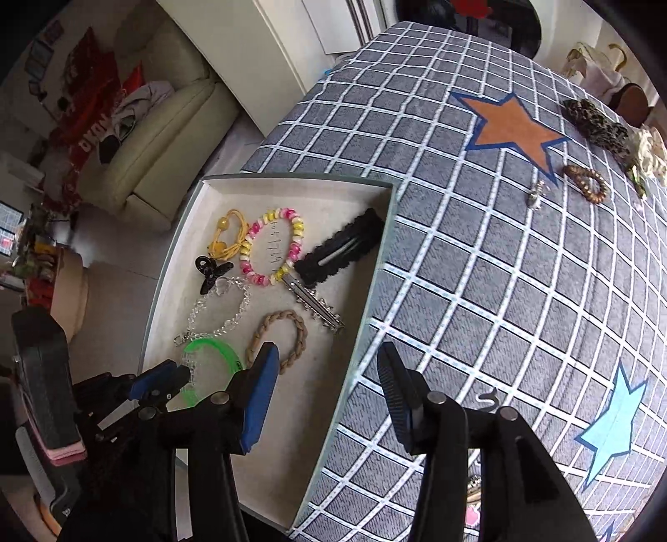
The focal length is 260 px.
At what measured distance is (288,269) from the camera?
213 mm

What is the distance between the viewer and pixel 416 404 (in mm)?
73

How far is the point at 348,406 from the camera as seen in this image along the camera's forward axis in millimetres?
183

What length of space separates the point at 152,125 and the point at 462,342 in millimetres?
1014

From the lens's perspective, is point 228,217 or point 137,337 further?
point 137,337

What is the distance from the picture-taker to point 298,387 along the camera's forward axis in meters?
0.194

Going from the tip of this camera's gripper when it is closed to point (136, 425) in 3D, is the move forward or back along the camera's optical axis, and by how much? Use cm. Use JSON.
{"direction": "back", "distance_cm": 7.1}

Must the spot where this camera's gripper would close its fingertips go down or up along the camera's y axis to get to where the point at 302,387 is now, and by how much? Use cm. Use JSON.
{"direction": "down", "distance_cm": 4.5}

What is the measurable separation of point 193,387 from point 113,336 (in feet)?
4.817

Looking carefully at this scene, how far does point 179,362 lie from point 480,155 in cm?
37.9

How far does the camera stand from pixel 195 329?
0.783 feet

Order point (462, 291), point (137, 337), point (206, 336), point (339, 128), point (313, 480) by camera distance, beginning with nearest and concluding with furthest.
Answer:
point (313, 480), point (462, 291), point (206, 336), point (339, 128), point (137, 337)

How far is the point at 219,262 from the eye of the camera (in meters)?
0.244

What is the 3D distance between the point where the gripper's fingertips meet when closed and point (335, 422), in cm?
6.0

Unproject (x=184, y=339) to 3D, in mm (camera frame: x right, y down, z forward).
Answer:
(-153, 59, 241)

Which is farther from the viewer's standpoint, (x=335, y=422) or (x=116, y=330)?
(x=116, y=330)

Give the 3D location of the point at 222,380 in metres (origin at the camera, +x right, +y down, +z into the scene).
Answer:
(-0.097, 0.090, 0.214)

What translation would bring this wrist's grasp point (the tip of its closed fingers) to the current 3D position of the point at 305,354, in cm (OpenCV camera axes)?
(-1.8, 1.9, 7.0)

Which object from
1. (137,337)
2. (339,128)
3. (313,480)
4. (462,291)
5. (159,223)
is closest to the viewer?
(313,480)

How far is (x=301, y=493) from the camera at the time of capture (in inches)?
6.70

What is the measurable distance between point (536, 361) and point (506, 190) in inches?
5.95

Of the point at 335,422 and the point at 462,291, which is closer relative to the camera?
the point at 335,422

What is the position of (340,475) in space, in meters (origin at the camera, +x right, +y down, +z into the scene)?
(0.012, 0.158, 0.169)

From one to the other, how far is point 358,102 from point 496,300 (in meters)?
0.263

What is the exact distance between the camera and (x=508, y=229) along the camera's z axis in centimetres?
17.5

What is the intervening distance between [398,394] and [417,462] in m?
0.132

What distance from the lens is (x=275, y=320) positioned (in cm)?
21.2
